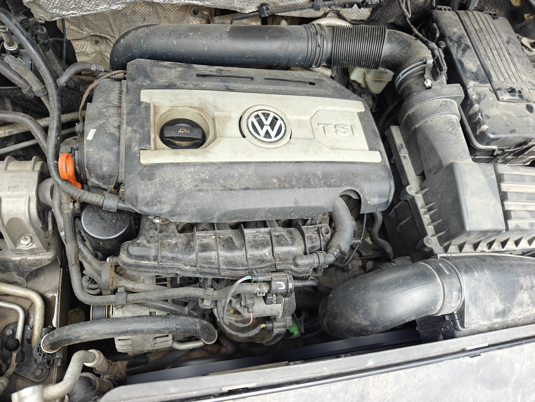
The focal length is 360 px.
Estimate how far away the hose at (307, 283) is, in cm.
60.9
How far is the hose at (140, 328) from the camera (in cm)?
52.1
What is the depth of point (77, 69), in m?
0.604
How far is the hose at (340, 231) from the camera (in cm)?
60.2
